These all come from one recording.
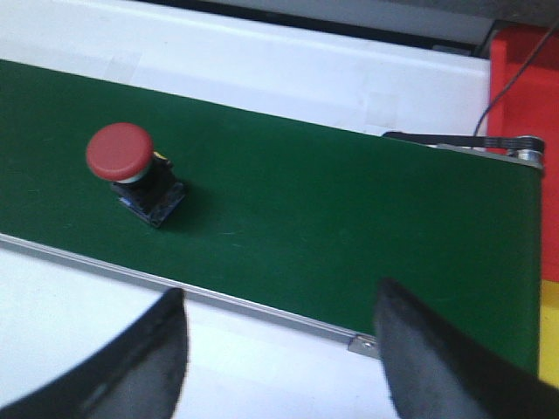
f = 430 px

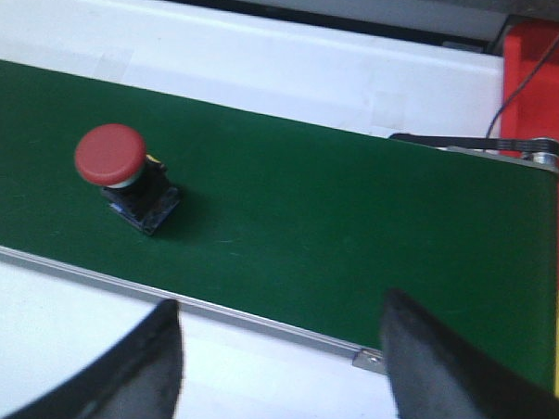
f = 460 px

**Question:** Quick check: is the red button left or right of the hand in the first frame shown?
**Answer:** left

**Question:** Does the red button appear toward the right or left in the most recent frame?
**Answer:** left

